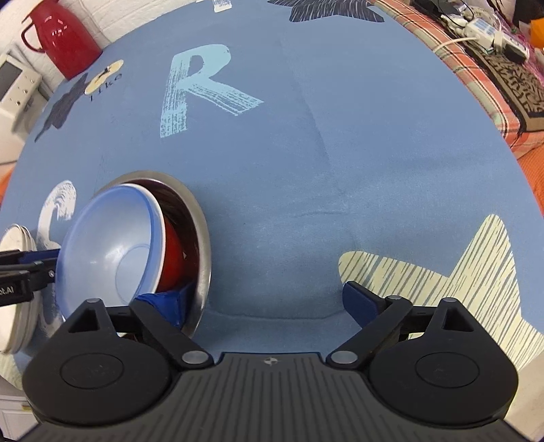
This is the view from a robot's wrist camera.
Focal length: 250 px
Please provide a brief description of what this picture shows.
The picture shows black gripper parts in front of a table with a cloth covering, with several nested bowls on the left and assorted items around the edges.

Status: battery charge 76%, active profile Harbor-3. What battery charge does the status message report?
The reported battery charge is 76%.

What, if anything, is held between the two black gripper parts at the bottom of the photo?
Nothing appears to be held between them.

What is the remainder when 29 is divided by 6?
Five

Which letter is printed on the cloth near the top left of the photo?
The letter R

I'd like the distance from the camera to the light blue bowl seen at (108, 244).
14.5 centimetres

